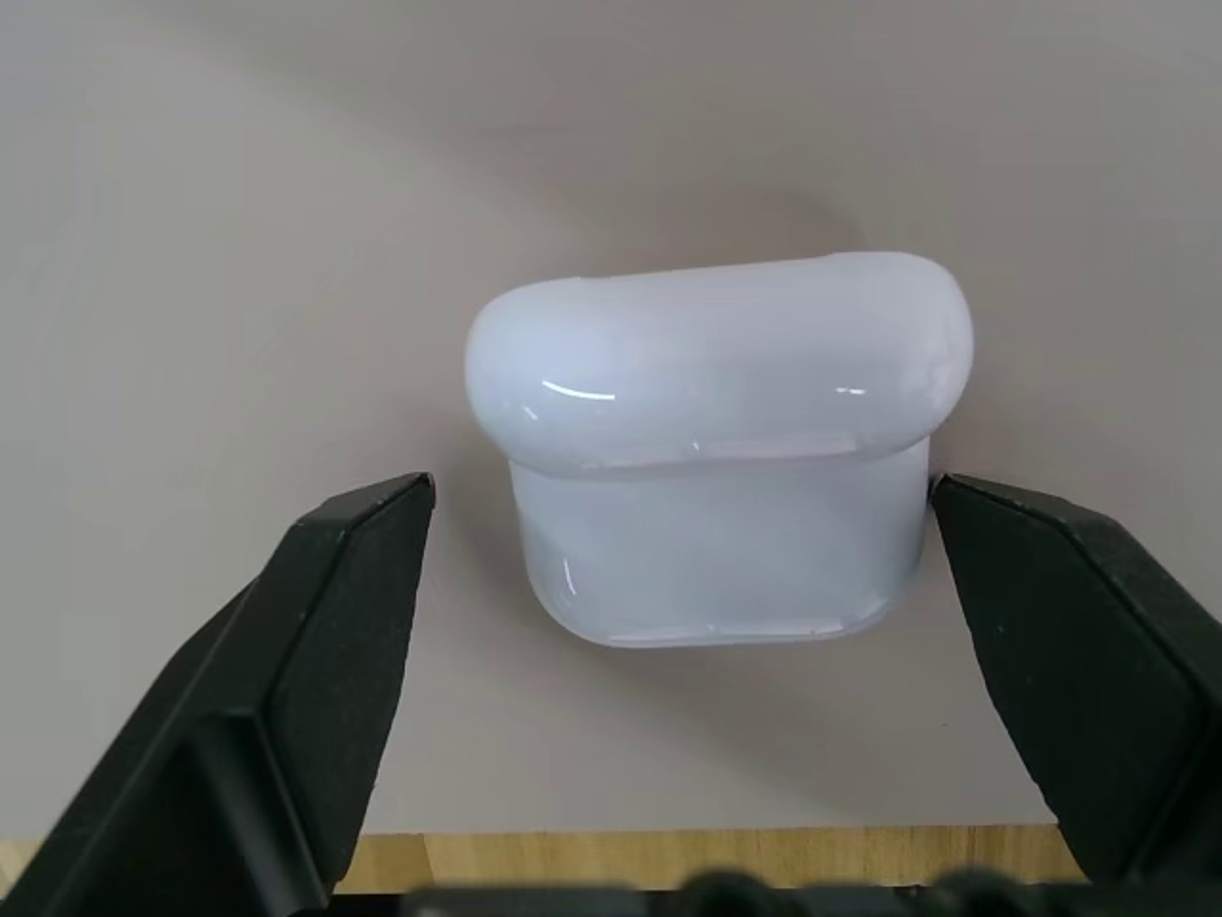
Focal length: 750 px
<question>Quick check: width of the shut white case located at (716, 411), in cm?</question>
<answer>4.8cm</answer>
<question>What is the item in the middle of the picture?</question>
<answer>A glossy white case with rounded edges</answer>
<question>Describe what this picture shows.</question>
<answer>A glossy white case with rounded edges sits on a plain grey surface between two dark gripper jaws, with a strip of light wood along the bottom.</answer>
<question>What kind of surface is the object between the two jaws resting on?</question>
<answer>A plain grey surface</answer>
